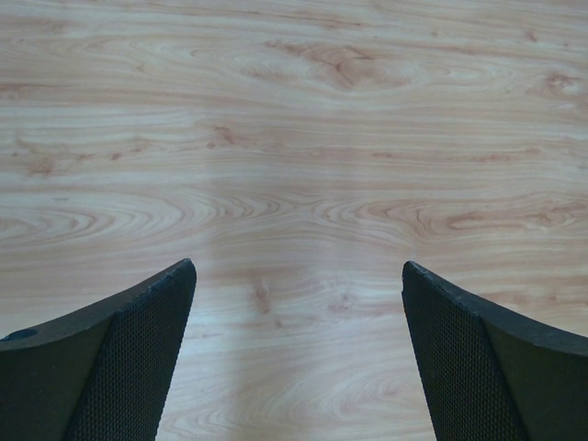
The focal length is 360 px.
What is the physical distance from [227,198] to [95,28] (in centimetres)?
22.8

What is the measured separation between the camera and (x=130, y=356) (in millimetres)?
93

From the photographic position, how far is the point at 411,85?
1.451 ft

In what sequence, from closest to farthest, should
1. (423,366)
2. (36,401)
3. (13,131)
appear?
(36,401), (423,366), (13,131)

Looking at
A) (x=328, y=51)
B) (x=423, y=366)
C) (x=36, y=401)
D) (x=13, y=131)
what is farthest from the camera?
(x=328, y=51)

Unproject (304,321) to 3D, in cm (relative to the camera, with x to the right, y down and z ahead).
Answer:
(0.5, 10.5, 38.4)

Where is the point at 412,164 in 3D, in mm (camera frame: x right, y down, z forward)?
(134, -70, 431)

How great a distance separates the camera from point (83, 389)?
73 mm

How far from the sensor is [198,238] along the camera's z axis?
37.2 centimetres

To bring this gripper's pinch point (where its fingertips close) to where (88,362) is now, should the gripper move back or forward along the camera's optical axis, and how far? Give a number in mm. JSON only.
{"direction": "back", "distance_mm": 74}

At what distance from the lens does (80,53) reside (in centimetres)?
36.8

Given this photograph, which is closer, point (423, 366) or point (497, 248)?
point (423, 366)

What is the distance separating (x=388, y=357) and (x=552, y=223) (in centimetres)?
28.2

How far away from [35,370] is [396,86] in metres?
0.455

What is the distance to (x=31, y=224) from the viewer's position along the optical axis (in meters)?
0.342

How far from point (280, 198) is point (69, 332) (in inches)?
12.71

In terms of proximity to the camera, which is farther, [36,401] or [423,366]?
[423,366]

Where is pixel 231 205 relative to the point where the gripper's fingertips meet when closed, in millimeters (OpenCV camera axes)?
(-72, -39, 234)

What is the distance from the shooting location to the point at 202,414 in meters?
0.353

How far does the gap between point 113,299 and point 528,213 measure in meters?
0.496

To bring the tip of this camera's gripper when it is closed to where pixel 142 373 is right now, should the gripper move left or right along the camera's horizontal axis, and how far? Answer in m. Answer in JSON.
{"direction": "left", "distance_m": 0.043}

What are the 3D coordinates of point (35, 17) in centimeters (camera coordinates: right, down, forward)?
(-27.1, -21.0, 36.3)

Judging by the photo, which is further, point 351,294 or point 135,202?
point 351,294

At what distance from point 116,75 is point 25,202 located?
6.16 inches

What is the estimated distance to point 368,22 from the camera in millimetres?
440

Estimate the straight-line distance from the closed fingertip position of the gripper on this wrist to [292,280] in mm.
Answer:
241

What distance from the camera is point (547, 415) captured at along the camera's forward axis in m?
0.063
